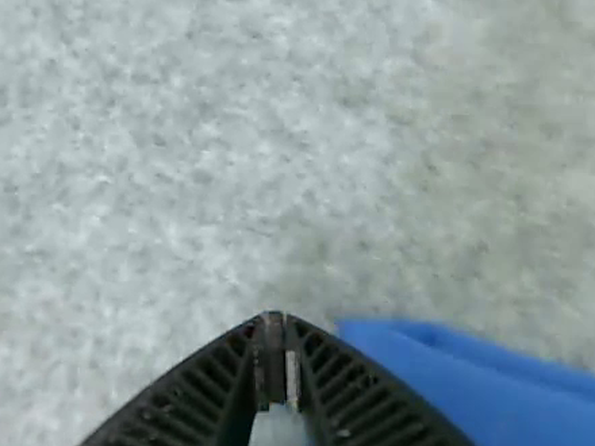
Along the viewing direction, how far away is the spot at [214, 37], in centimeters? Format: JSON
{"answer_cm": 12.8}
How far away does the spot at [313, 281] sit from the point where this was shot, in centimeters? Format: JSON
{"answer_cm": 13.9}
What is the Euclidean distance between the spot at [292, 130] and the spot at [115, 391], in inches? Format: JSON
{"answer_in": 2.7}
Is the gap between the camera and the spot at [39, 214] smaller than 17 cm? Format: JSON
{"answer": true}
